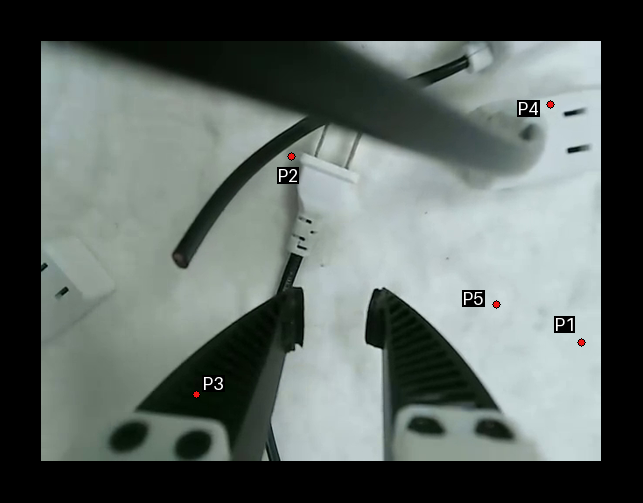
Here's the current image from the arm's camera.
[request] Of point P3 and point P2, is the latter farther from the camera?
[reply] Yes.
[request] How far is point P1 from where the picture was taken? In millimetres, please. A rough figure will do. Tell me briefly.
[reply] Roughly 160 mm.
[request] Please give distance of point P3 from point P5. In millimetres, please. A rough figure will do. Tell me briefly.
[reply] About 121 mm, straight-line.
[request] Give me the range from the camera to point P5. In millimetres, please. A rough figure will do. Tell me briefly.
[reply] I'd estimate 160 mm.
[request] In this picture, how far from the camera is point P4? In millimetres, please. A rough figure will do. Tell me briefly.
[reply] Looks like 144 mm.
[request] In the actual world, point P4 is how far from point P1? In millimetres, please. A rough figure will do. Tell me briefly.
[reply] That's roughly 94 mm.
